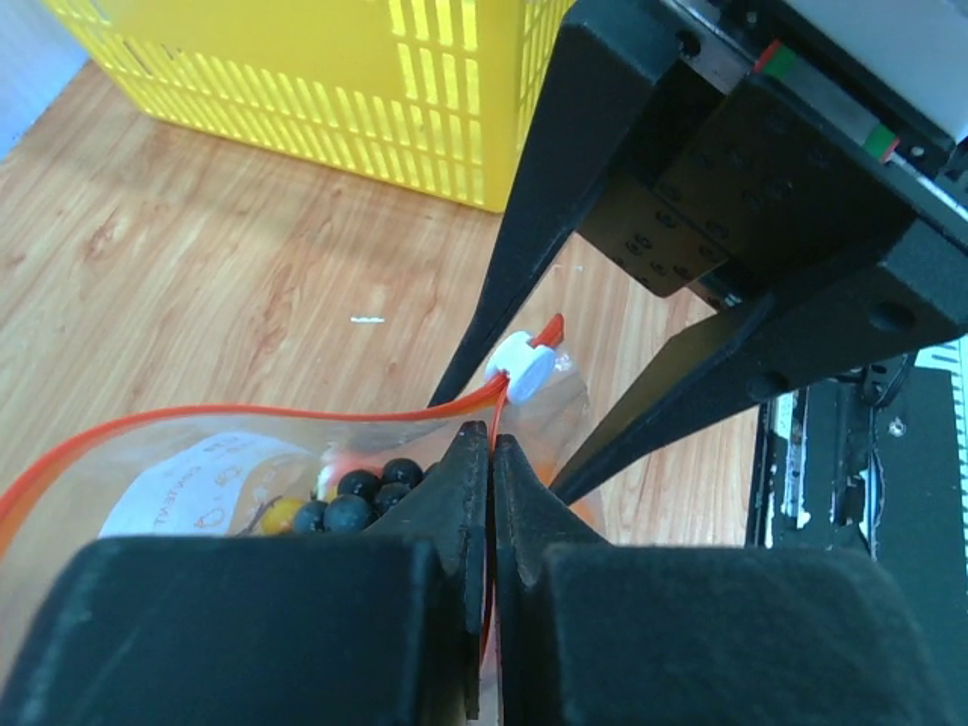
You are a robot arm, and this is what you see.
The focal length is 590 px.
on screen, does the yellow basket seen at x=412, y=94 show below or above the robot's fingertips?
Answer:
The yellow basket seen at x=412, y=94 appears above the robot's fingertips in the frame.
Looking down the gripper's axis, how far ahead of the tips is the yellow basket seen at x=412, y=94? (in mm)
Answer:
Approx. 304 millimetres.
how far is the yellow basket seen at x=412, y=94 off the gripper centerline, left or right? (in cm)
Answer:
About 6.0 centimetres left.
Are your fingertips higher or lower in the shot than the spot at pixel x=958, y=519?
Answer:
The fingertips are higher in the shot.
